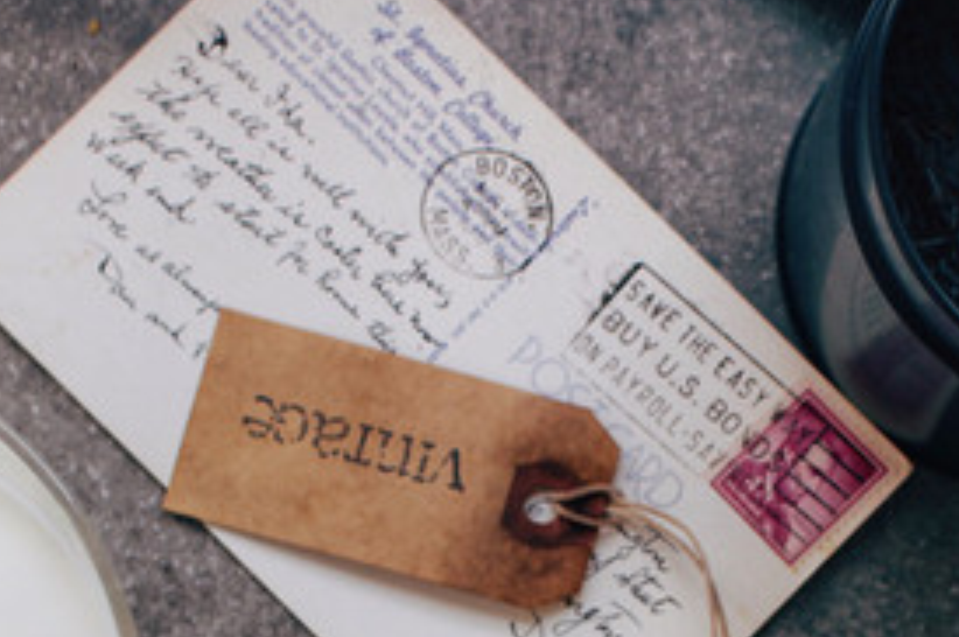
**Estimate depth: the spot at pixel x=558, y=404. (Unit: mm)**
349 millimeters

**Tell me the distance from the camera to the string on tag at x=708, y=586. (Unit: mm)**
348 millimeters

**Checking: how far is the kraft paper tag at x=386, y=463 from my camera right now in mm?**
346 millimeters

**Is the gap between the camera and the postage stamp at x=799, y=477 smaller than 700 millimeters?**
Yes

